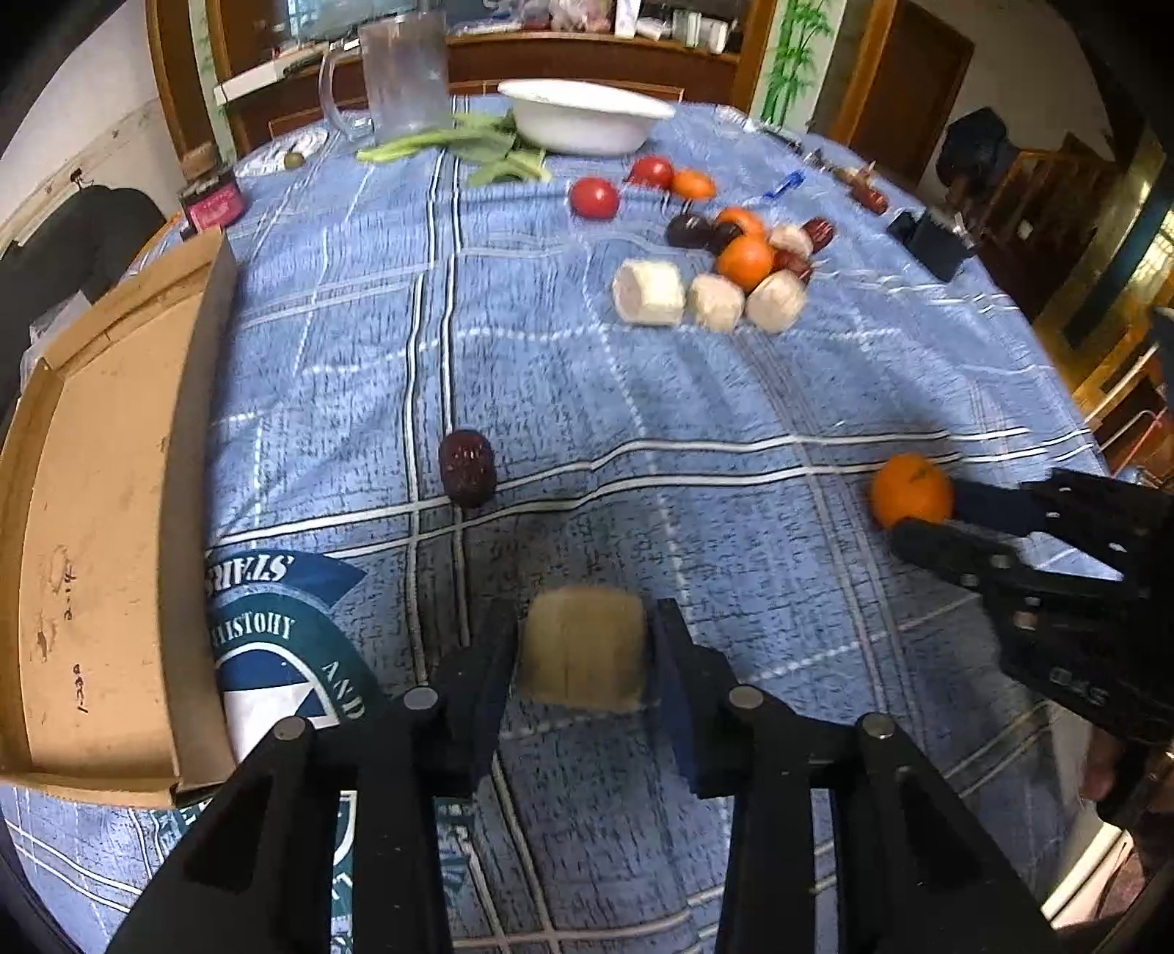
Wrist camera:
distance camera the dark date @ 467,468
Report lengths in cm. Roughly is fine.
14 centimetres

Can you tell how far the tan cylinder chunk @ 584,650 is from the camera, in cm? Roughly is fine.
10 centimetres

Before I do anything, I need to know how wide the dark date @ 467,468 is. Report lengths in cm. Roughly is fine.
2 centimetres

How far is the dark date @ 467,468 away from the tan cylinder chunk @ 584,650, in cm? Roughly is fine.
7 centimetres

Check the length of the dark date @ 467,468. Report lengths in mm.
27 millimetres

